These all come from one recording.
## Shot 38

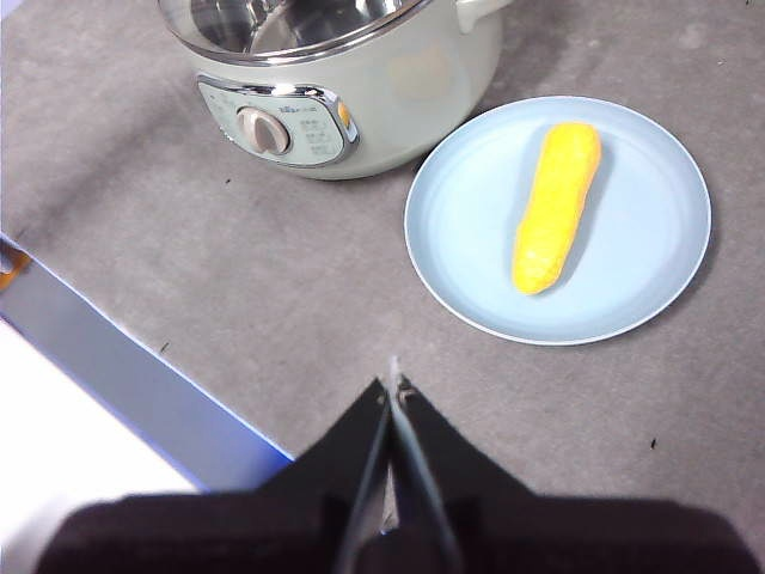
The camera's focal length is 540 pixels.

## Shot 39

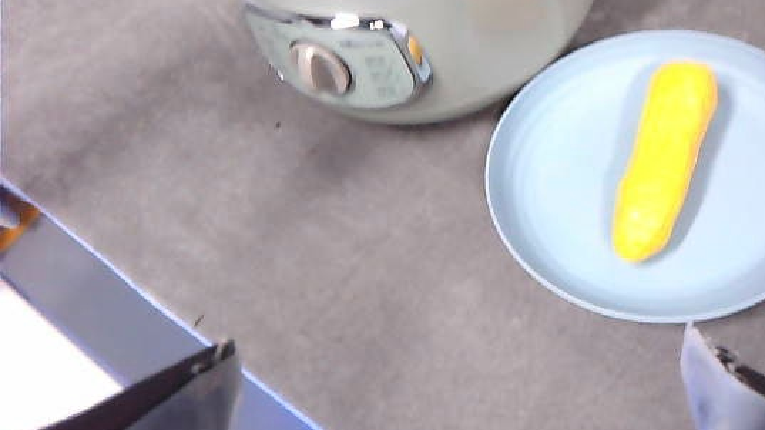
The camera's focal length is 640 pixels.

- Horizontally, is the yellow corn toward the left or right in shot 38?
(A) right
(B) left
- A
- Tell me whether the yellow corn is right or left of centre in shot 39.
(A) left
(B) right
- B
